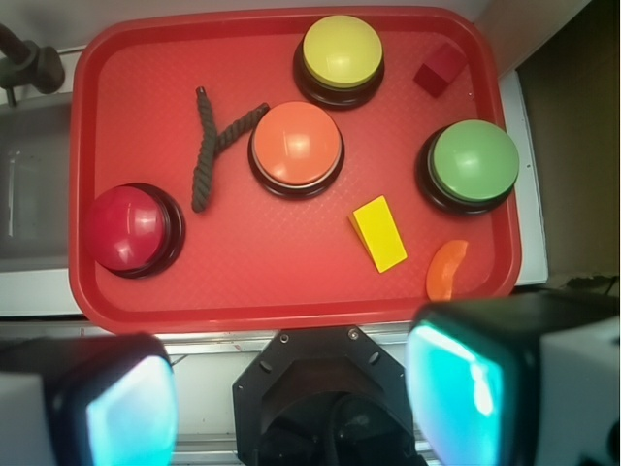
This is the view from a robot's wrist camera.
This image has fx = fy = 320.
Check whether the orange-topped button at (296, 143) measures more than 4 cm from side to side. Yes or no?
yes
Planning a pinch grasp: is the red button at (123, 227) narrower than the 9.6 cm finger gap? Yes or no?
yes
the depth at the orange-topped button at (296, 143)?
about 25.7 cm
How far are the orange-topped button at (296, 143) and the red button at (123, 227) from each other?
about 15.4 cm
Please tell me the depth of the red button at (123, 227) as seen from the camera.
about 25.1 cm
